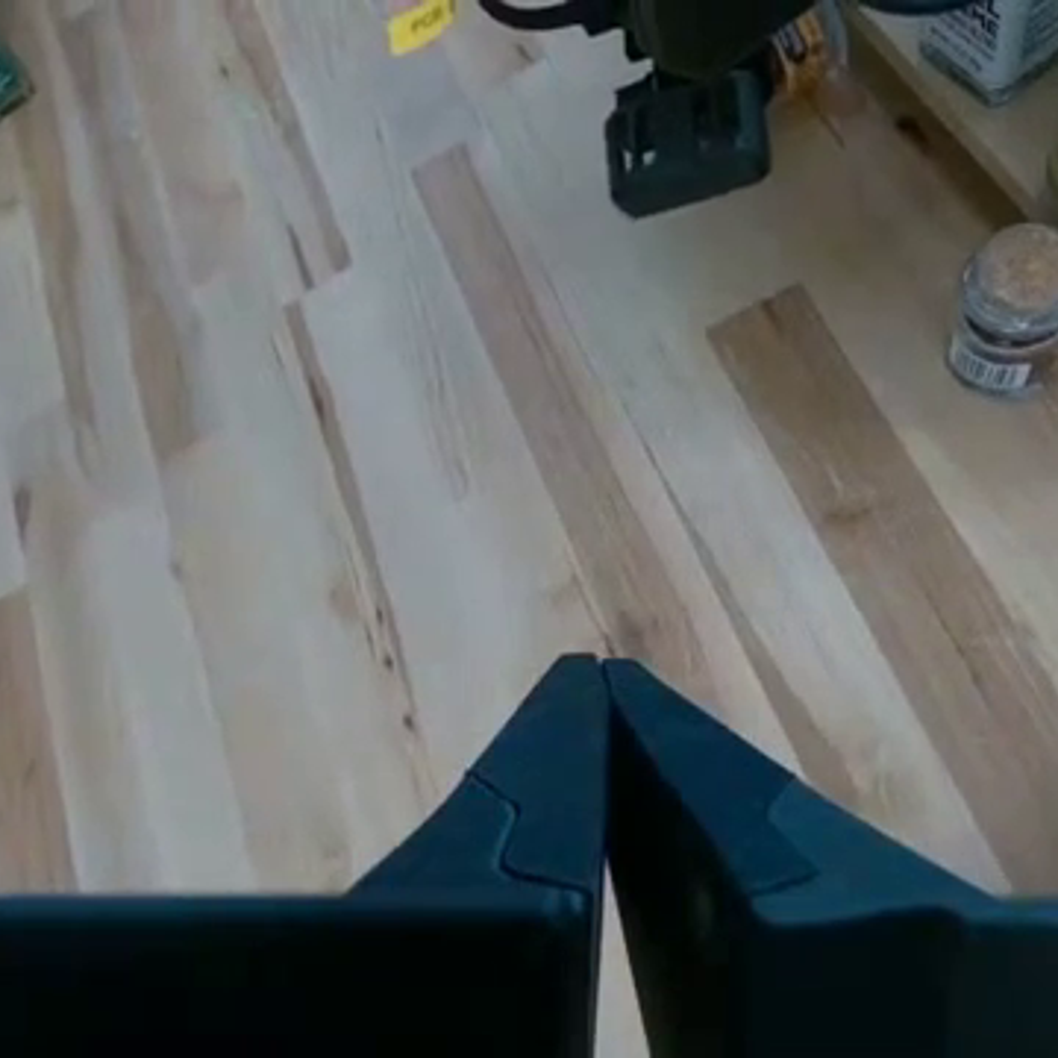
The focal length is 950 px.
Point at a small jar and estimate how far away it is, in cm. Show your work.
Pixel: (1027, 292)
Endpoints: (991, 392), (1046, 227)
Size in pixels = √((1046 − 991)² + (392 − 227)²) = 174 px
Actual size ≈ 6.0 cm
Depth = focal length × actual size / size in pixels = 950 × 6.0 / 174 = 32.8 cm
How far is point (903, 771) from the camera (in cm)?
32.6
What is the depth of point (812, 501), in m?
0.364
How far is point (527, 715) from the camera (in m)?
0.088
